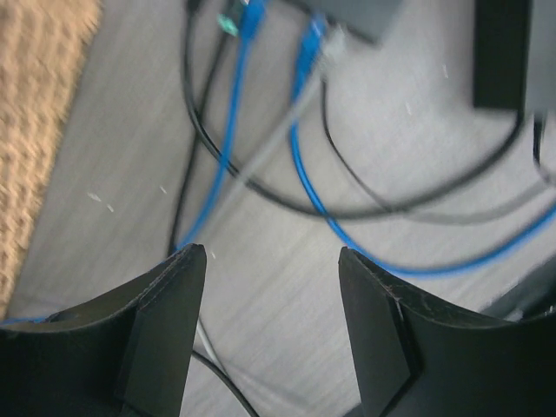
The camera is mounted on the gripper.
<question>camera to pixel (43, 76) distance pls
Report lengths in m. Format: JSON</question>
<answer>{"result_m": 0.239}</answer>
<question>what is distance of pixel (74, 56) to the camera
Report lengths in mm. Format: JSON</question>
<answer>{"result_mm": 251}</answer>
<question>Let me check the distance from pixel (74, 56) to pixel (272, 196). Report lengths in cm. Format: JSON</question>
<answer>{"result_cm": 18.3}</answer>
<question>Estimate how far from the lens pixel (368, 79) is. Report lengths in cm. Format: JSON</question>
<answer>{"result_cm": 25.1}</answer>
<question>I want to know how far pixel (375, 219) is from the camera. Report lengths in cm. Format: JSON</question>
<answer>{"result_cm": 28.6}</answer>
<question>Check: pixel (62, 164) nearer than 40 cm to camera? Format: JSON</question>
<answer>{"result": true}</answer>
